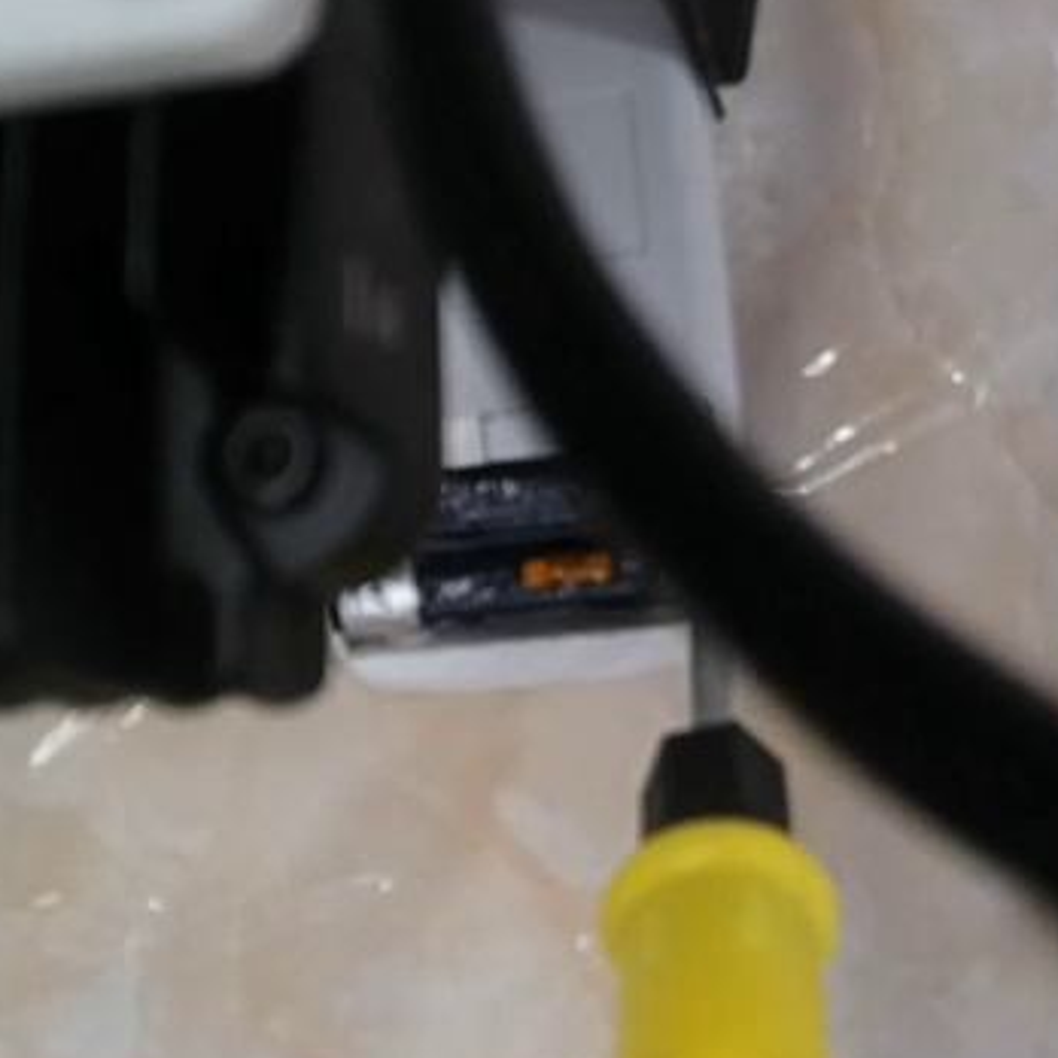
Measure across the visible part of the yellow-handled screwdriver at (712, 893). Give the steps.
Physical span ≈ 1.8 cm
Opposite edges: (606, 893), (834, 893)
Span in pixels = 834 − 606 = 228 px
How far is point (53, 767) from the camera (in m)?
0.18
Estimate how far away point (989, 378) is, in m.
0.21
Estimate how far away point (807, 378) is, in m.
0.21
